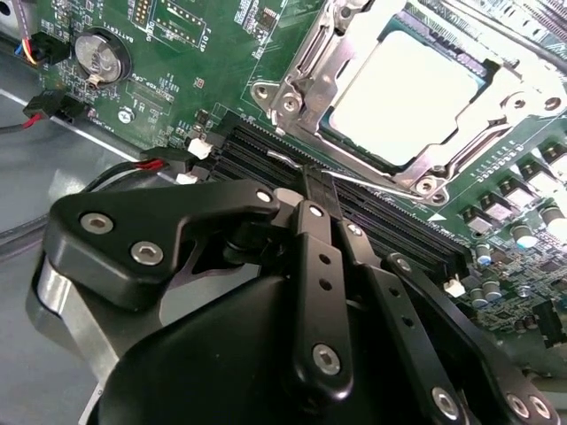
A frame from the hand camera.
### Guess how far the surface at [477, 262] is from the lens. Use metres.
0.177 m.

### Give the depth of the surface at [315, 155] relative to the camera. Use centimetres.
16.2 cm.

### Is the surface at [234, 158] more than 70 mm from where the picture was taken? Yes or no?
Yes.

